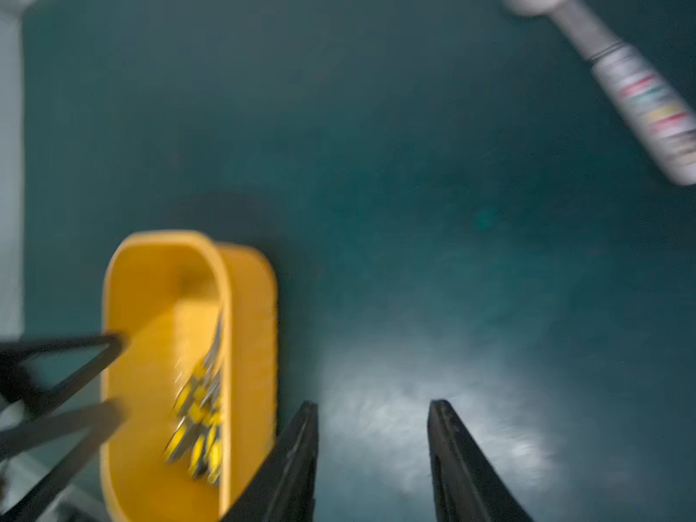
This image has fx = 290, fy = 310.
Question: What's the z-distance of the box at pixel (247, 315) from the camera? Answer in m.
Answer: 0.240 m.

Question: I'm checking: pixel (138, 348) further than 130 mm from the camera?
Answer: Yep.

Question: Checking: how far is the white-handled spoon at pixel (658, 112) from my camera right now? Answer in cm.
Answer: 15.9 cm.

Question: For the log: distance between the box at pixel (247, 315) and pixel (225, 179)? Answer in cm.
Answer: 15.6 cm.

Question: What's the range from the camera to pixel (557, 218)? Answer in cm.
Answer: 18.7 cm.

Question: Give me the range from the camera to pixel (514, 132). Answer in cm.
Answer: 20.0 cm.

